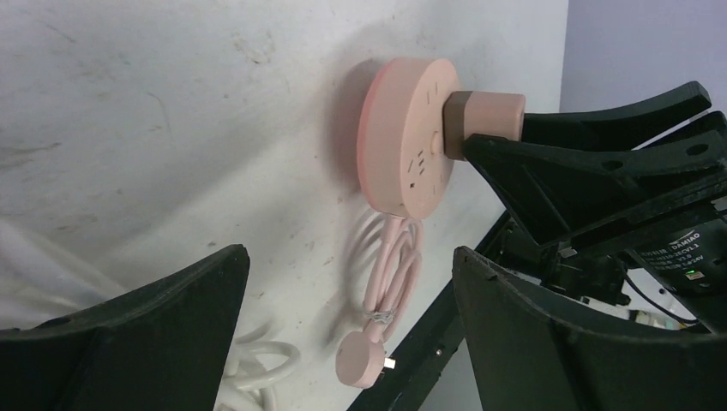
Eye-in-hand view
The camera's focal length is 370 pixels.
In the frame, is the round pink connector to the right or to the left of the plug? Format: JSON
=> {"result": "left"}
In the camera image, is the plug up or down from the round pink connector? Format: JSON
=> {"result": "up"}
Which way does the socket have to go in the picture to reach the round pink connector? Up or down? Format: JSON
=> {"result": "down"}
